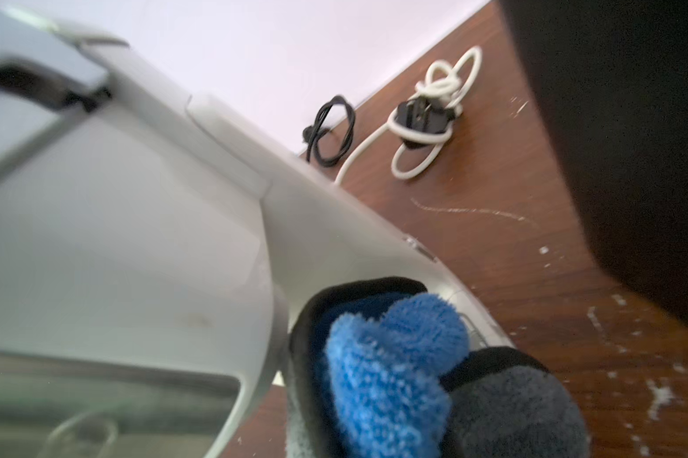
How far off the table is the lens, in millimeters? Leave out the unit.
192
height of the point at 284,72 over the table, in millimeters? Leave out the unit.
110
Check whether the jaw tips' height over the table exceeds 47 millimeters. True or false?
true
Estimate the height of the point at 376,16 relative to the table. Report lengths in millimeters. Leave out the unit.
64
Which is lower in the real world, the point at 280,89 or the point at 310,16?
point at 280,89
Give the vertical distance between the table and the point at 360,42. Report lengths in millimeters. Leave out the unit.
56
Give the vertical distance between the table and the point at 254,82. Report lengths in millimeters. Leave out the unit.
136
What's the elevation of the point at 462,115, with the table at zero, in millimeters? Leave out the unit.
0
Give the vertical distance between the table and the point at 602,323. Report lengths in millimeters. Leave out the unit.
0
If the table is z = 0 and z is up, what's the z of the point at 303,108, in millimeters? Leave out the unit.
48
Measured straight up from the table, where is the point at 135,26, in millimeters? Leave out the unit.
303
